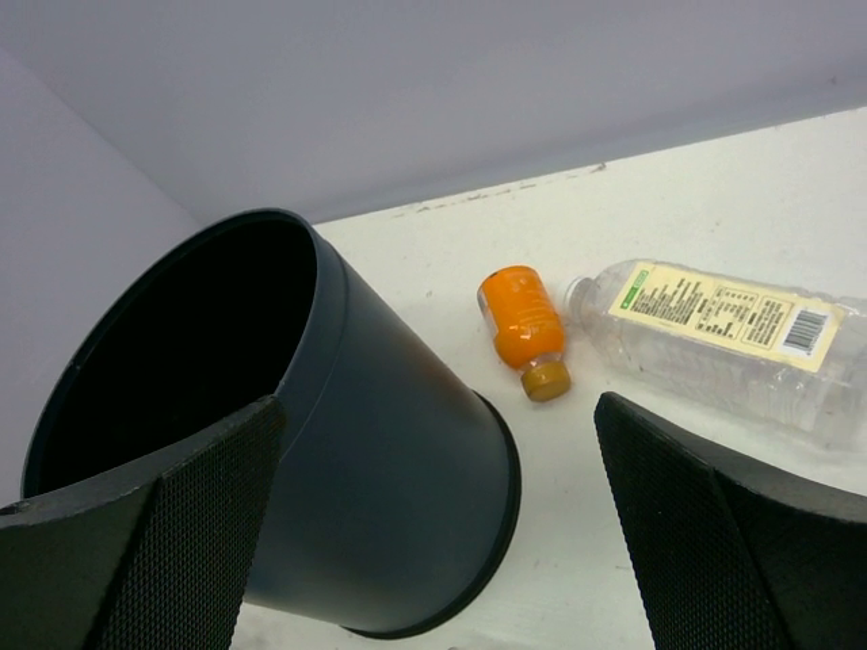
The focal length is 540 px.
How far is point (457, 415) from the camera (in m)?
0.370
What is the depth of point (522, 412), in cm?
47.3
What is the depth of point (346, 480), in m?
0.278
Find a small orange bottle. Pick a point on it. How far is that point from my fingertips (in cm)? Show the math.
Where the fingertips would meet: pixel (439, 397), depth ≈ 14.9 cm
Small orange bottle: pixel (516, 305), depth ≈ 46.4 cm
Forward = object depth - fingertip depth = 46.4 - 14.9 = 31.5 cm
Right of the fingertips ≈ 6.4 cm
Down from the fingertips ≈ -4.2 cm
Straight-line distance = √(forward² + right² + down²) = √(31.5² + 6.4² + (-4.2)²) = 32.4 cm
